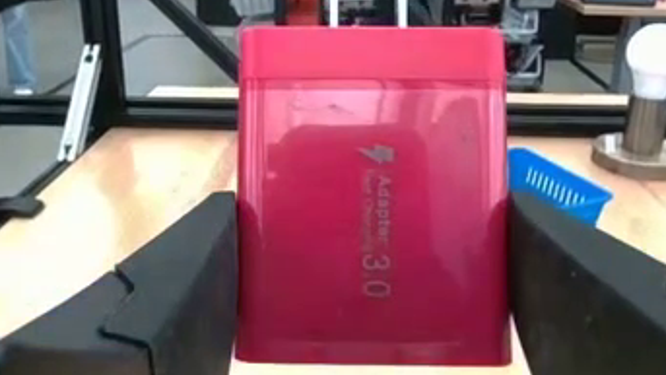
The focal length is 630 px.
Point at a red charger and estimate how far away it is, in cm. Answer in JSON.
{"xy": [371, 191], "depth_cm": 9.7}
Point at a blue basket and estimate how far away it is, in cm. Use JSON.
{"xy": [579, 197], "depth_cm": 50.5}
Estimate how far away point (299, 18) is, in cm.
267.3
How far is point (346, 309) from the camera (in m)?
0.095
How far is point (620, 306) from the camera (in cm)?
6.8
